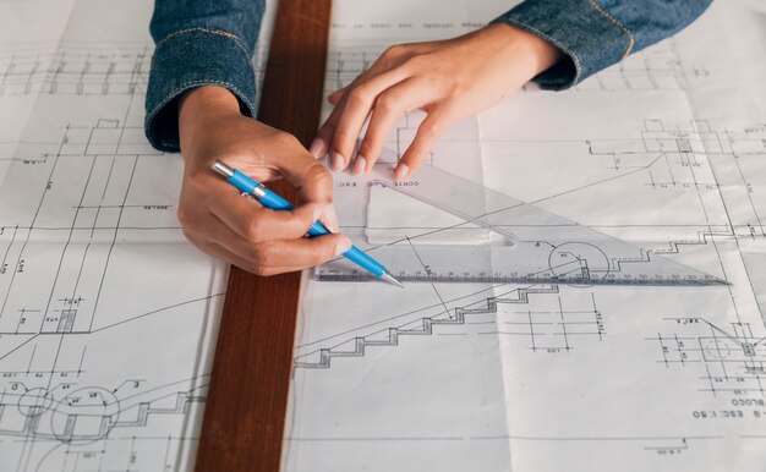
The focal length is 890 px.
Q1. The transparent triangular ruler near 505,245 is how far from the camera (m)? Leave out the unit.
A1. 0.545

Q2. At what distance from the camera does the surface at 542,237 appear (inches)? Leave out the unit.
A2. 21.5

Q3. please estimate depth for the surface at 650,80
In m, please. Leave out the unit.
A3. 0.636

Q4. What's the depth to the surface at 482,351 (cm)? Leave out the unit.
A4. 50.3

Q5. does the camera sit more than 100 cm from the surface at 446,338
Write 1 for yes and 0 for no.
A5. 0

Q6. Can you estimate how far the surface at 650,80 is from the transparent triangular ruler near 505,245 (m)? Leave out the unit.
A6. 0.188

